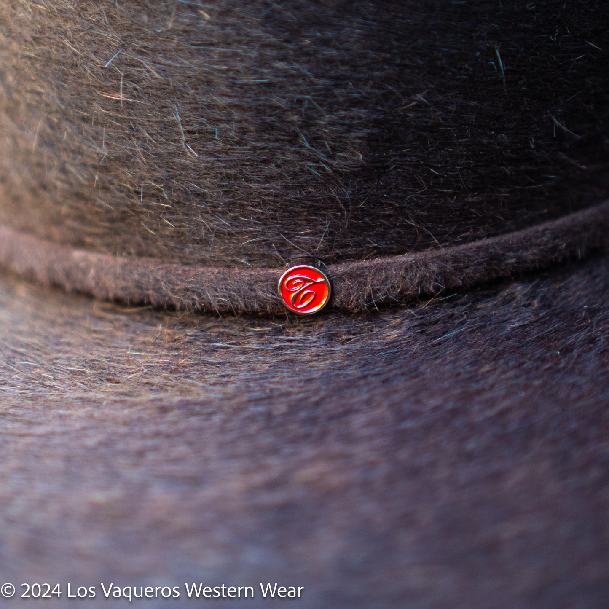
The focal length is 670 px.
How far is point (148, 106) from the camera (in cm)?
12.2
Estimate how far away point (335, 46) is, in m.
0.114
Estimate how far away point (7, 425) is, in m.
0.114
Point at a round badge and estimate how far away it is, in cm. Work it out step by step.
Pixel: (304, 289)
Endpoints: (280, 277), (327, 301)
Apparent size = √((327 - 280)² + (301 - 277)²) = 53 px
Actual size ≈ 1.0 cm
Distance from the camera = focal length · actual size / apparent size = 670 · 1.0 / 53 = 12.6 cm
